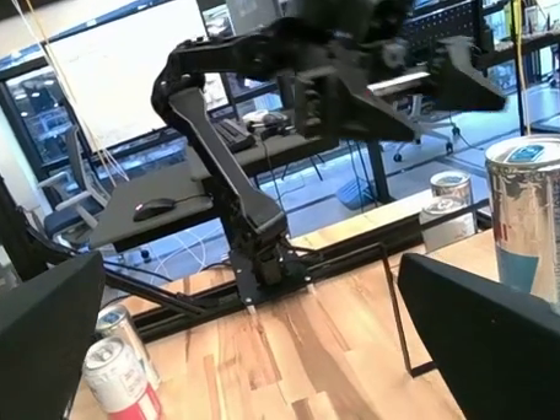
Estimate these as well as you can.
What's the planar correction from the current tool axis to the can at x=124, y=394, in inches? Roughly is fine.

Left 5 in and down 13 in

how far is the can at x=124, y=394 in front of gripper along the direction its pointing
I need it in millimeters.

Roughly 268 mm

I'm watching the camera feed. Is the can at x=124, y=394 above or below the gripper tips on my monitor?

Below

